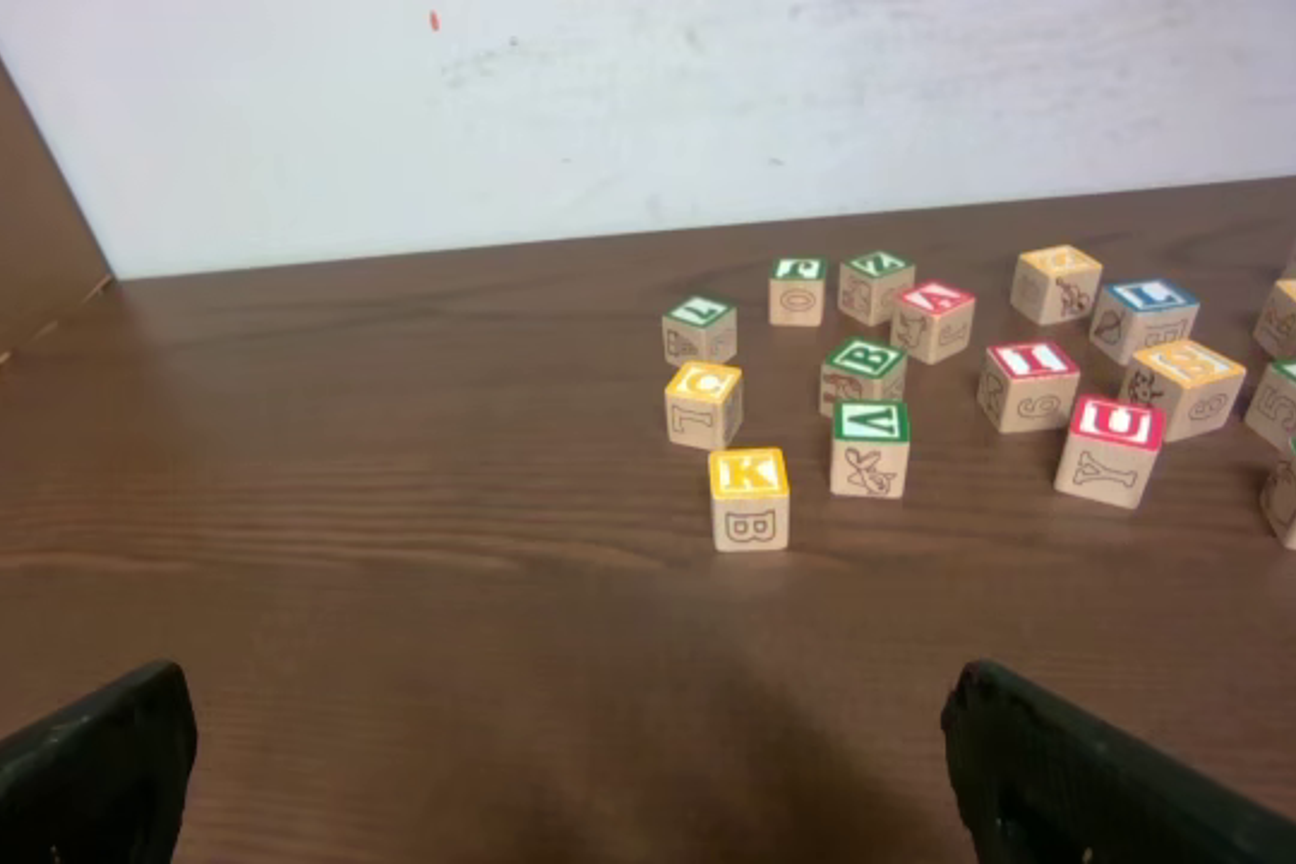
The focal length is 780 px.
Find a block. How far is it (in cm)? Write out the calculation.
Location: (1114, 428)
Edges: (1098, 501), (1123, 403)
Size in pixels = sqrt((1123 - 1098)**2 + (501 - 403)**2) = 101 px
Real size ~ 4.1 cm
Distance from the camera = focal length * real size / size in pixels = 780 * 4.1 / 101 = 31.7 cm
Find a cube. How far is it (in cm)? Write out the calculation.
Location: (870, 464)
Edges: (870, 402), (870, 495)
Size in pixels = 495 - 402 = 93 px
Real size ~ 4.0 cm
Distance from the camera = focal length * real size / size in pixels = 780 * 4.0 / 93 = 33.5 cm
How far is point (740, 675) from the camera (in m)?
0.276
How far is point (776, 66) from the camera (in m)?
0.526
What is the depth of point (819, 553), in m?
0.316
